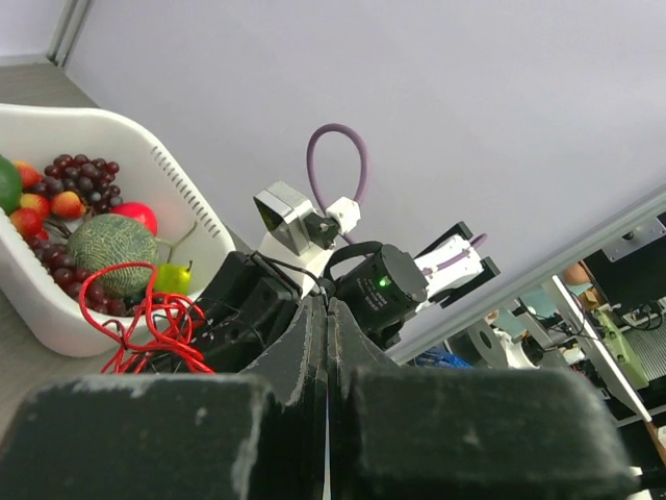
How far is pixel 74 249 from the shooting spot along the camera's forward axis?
0.532 meters

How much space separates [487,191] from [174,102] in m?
0.660

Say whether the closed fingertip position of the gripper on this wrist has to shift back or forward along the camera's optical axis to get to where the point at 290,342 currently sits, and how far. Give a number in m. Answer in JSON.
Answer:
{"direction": "back", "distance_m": 0.053}

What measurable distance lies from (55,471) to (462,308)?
0.915 meters

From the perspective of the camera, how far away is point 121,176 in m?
0.697

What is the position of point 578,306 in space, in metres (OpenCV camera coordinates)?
(0.546, 0.122, 0.907)

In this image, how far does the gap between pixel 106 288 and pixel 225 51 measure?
500 mm

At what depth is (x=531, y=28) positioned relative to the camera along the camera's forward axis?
0.640 metres

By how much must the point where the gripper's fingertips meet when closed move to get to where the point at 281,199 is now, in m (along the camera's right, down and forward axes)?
(-0.033, -0.055, 0.136)

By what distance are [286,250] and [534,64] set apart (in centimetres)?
59.2

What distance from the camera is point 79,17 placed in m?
0.805

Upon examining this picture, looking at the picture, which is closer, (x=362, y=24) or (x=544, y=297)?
(x=362, y=24)

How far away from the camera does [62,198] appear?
1.884 feet

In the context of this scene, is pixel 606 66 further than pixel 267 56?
No

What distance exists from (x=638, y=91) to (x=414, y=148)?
36.0 cm

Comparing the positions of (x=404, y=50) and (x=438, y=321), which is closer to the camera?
(x=404, y=50)

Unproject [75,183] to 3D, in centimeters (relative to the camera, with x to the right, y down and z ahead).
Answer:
(-38.8, -10.3, 60.8)

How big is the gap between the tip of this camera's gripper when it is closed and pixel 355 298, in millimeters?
185

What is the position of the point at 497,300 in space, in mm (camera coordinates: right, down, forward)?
(342, 101, 849)

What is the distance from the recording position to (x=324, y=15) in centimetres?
70.5

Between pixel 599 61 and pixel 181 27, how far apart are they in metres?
0.735

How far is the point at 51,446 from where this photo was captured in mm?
30

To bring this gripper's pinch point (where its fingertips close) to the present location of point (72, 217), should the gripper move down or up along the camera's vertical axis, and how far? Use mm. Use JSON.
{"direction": "up", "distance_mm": 70}

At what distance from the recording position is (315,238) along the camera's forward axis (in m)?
0.298

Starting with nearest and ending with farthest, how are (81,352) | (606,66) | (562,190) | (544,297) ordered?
1. (81,352)
2. (606,66)
3. (562,190)
4. (544,297)

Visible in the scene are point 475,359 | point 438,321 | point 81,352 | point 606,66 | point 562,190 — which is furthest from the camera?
point 475,359

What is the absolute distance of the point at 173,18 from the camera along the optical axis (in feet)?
2.525
